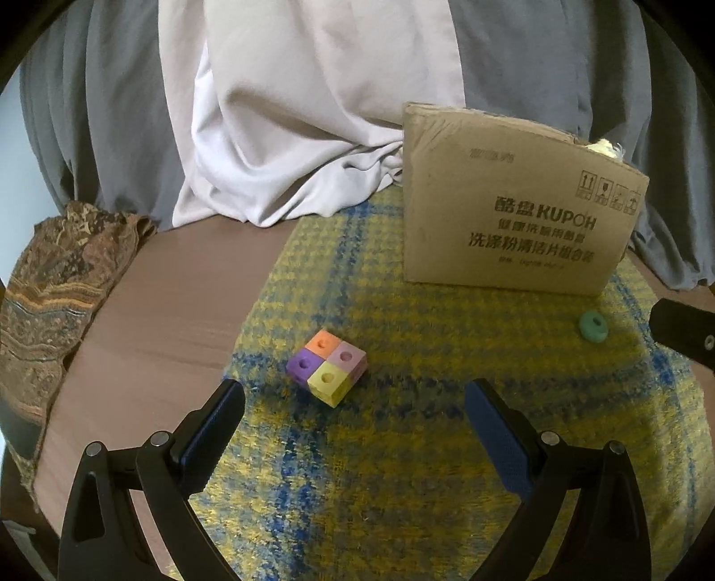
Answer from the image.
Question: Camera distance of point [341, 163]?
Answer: 35.6 cm.

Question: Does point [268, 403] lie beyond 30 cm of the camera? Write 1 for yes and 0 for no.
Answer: 0

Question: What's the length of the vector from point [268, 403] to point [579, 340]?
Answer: 26.5 cm.

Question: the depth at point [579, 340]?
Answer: 18.5 cm.

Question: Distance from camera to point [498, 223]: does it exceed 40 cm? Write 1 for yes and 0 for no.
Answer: 0

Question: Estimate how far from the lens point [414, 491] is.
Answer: 12.7 cm.

